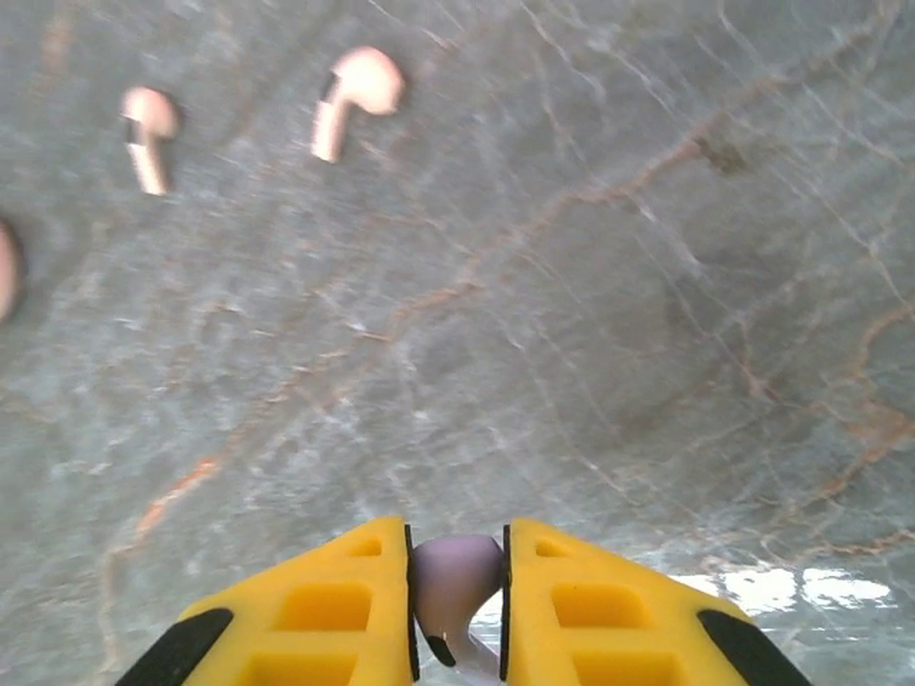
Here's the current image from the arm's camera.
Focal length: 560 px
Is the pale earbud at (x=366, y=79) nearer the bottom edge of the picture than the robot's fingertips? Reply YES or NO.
NO
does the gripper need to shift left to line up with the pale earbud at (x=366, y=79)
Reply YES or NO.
YES
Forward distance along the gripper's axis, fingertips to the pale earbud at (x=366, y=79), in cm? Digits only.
8.8
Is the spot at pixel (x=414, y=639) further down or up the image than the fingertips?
down
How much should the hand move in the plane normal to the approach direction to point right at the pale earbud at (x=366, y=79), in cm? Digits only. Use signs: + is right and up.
(-2.5, 7.0)
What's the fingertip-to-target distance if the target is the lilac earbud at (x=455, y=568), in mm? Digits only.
8
